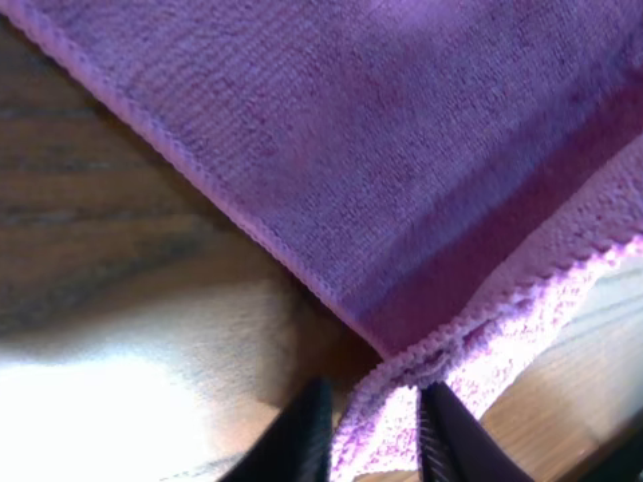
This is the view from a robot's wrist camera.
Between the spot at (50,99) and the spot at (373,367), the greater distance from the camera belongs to the spot at (373,367).
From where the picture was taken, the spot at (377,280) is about 13.0 centimeters away.
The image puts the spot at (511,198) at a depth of 13.5 centimeters.
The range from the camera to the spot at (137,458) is 11.5 centimeters.
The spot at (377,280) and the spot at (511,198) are 5.2 centimeters apart.
